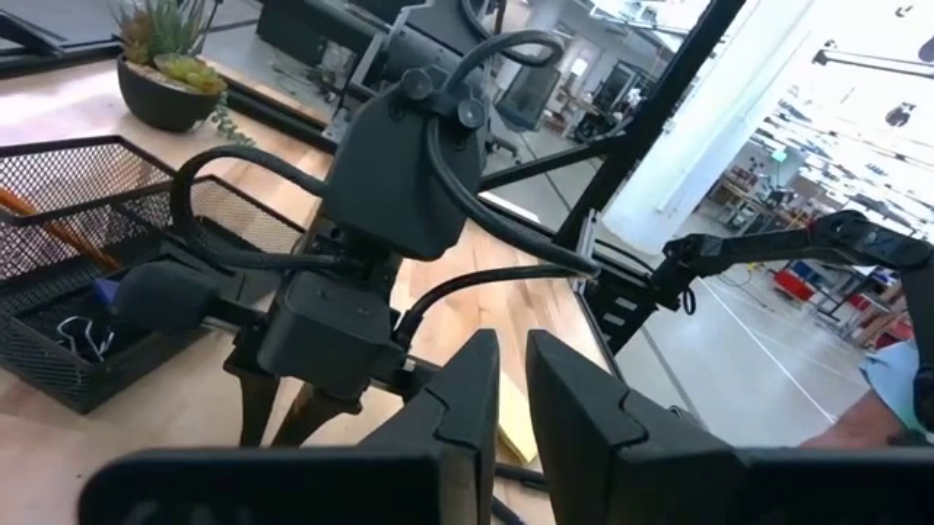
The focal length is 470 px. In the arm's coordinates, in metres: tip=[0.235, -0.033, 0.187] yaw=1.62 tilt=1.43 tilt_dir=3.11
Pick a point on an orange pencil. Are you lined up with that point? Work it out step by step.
Orange pencil: pixel (56, 229)
Spot straight below the gripper: below the image
Offset right in the image ~ -0.218 m
Offset up in the image ~ 0.188 m
Image right, in the arm's axes = (cos(yaw), sin(yaw)) = (cos(1.62), sin(1.62)) = (-0.049, 0.999)
Image up, in the arm's axes = (-sin(yaw), cos(yaw)) = (-0.999, -0.049)
Move = offset right * image right + offset up * image up = -0.218 * (-0.049, 0.999) + 0.188 * (-0.999, -0.049) = (-0.177, -0.227) m
New position = tip + move = (0.235, -0.033) + (-0.177, -0.227) = (0.058, -0.260) m
Distance to move = sqrt((-0.177)**2 + (-0.227)**2) = 0.288 m
Lined up (within 0.02 m)? 0.288 >= 0.02, so no
